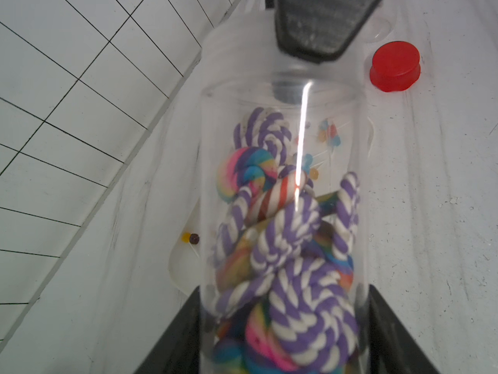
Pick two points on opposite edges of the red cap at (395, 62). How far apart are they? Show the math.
True size ≈ 6.9 cm
Opposite edges: (395, 41), (395, 91)
Apparent size = 91 − 41 = 50 px
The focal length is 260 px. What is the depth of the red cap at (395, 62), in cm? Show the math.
Depth = focal length × true size ÷ apparent size = 260 × 6.9 ÷ 50 = 35.9 cm
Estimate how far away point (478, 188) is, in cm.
30.2
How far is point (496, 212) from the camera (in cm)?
28.7
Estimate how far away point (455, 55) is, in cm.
37.9
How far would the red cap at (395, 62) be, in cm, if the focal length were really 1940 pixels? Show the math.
Depth = focal length × true size ÷ apparent size = 1940 × 6.9 ÷ 50 = 267.7 cm
